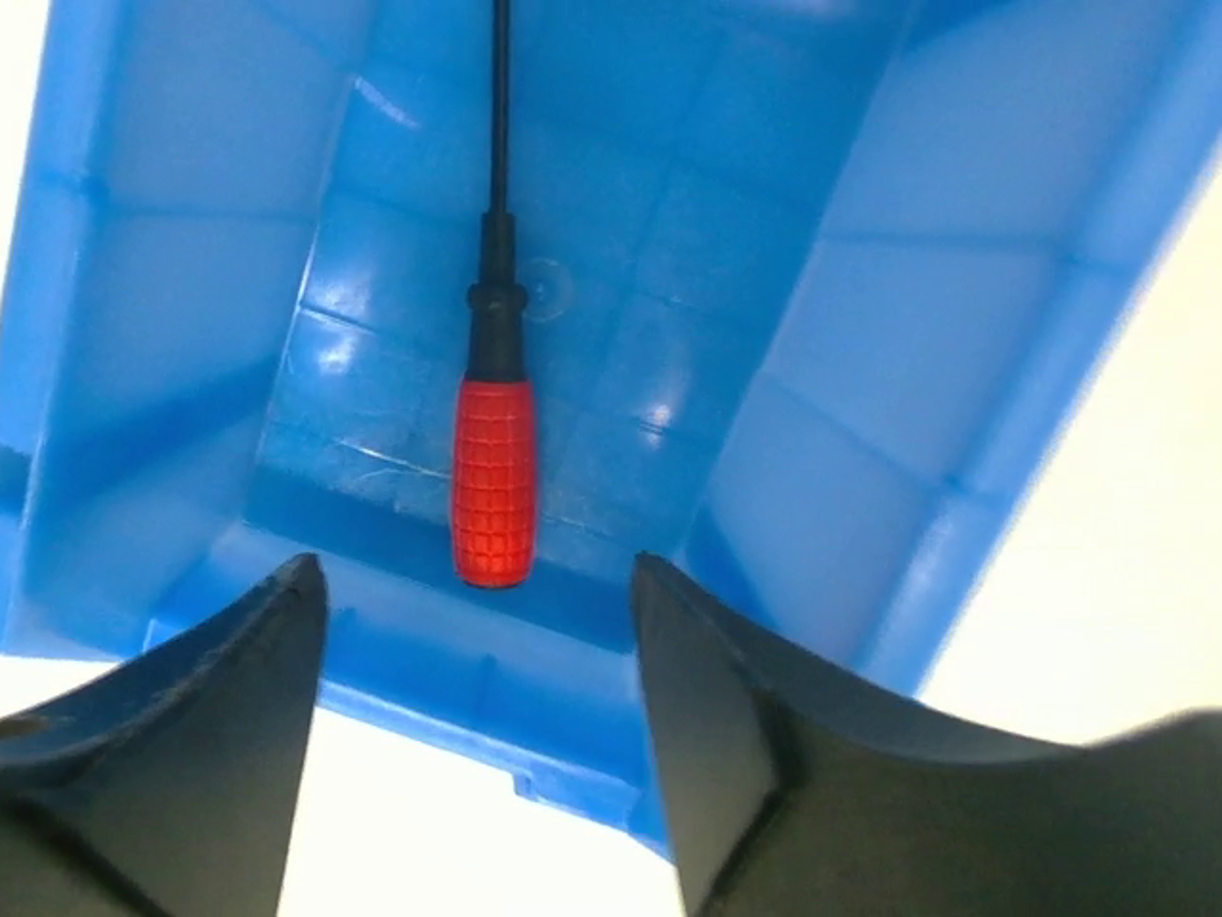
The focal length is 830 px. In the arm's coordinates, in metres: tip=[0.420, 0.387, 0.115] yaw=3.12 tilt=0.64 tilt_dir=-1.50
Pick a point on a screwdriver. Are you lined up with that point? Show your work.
Screwdriver: pixel (495, 430)
Going straight down, the gripper lands at: (502, 467)
Error right in the picture ~ -0.002 m
Error up in the picture ~ 0.009 m
Picture right, in the arm's axes = (cos(yaw), sin(yaw)) = (cos(3.12), sin(3.12)) = (-1.000, 0.022)
Picture up, in the arm's axes = (-sin(yaw), cos(yaw)) = (-0.022, -1.000)
Move = error right * picture right + error up * picture up = -0.002 * (-1.000, 0.022) + 0.009 * (-0.022, -1.000) = (0.002, -0.009) m
Target = tip + move = (0.420, 0.387) + (0.002, -0.009) = (0.422, 0.378) m
Distance to move = sqrt(0.002**2 + (-0.009)**2) = 0.009 m
Lined up (within 0.02 m)? 0.009 < 0.02, so yes
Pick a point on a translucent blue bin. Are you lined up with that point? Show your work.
Translucent blue bin: pixel (848, 191)
Going straight down, the gripper lands at: (502, 467)
Error right in the picture ~ 0.087 m
Error up in the picture ~ 0.070 m
Picture right, in the arm's axes = (cos(yaw), sin(yaw)) = (cos(3.12), sin(3.12)) = (-1.000, 0.022)
Picture up, in the arm's axes = (-sin(yaw), cos(yaw)) = (-0.022, -1.000)
Move = error right * picture right + error up * picture up = 0.087 * (-1.000, 0.022) + 0.070 * (-0.022, -1.000) = (-0.089, -0.068) m
Target = tip + move = (0.420, 0.387) + (-0.089, -0.068) = (0.331, 0.319) m
Distance to move = sqrt((-0.089)**2 + (-0.068)**2) = 0.112 m
Lined up (within 0.02 m)? 0.112 >= 0.02, so no
